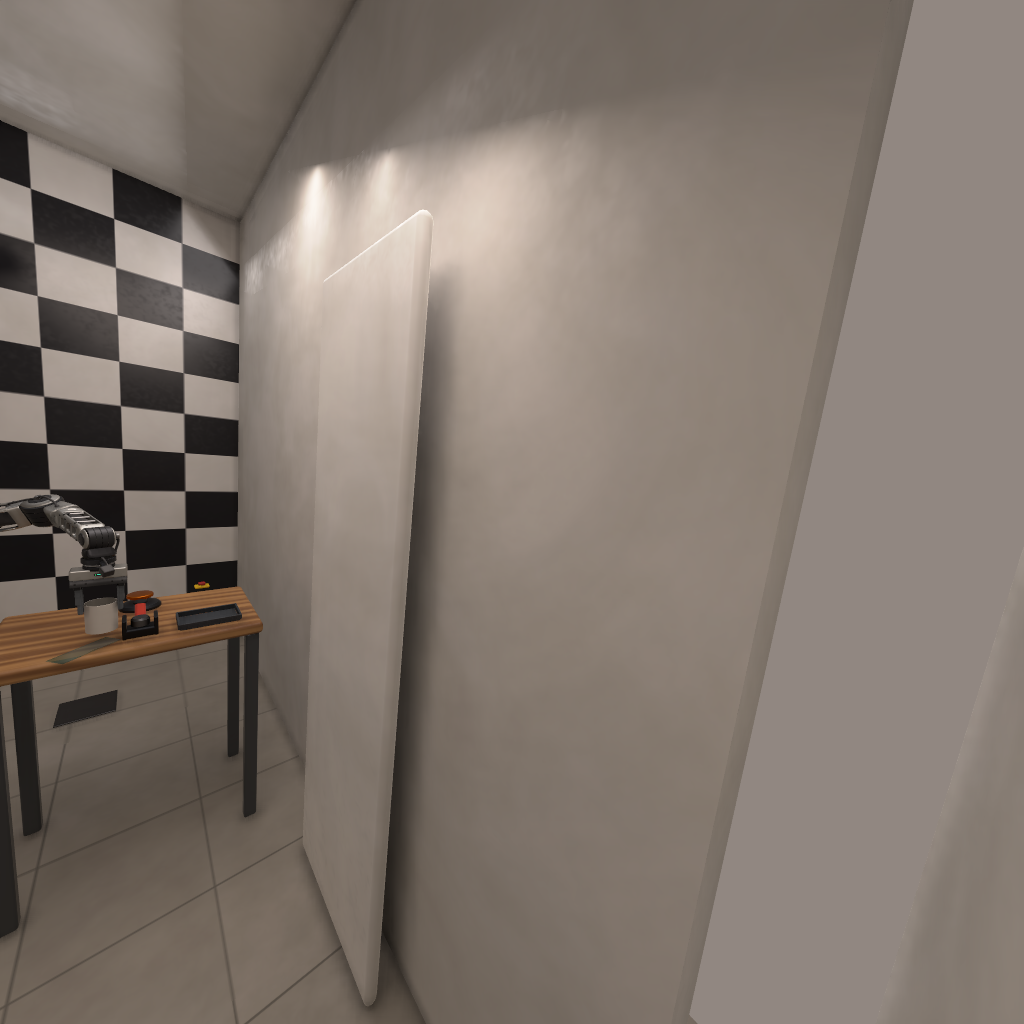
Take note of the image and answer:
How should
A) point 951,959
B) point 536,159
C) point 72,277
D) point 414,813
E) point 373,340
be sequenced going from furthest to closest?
point 72,277 → point 414,813 → point 373,340 → point 536,159 → point 951,959

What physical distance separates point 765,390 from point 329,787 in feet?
4.764

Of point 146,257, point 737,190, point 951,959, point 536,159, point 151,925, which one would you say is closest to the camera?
point 951,959

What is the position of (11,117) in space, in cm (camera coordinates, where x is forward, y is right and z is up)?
(174.1, -232.1, 183.0)

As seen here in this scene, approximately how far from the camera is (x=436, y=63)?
840 mm

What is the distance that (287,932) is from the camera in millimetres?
1108

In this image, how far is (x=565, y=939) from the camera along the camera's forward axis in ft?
2.067

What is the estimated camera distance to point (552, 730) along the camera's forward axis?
64.1 centimetres

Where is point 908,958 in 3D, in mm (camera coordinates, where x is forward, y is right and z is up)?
(399, 422, -475)

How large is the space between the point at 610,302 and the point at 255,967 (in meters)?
1.833

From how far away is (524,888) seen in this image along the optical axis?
697 millimetres

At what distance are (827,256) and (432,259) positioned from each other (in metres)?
0.775

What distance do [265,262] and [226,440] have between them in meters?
1.209

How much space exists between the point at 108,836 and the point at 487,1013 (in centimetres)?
145.4

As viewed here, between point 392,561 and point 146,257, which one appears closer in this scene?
point 392,561

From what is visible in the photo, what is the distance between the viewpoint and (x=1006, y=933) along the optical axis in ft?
0.777

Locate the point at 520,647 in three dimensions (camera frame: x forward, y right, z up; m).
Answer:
(0.691, 0.016, -0.249)

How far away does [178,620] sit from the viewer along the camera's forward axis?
4.059 ft

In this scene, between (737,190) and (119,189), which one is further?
(119,189)

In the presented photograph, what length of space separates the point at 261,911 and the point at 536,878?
1.097 metres

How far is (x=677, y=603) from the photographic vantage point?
0.486 metres

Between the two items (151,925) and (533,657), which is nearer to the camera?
(533,657)

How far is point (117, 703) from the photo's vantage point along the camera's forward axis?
1.912m
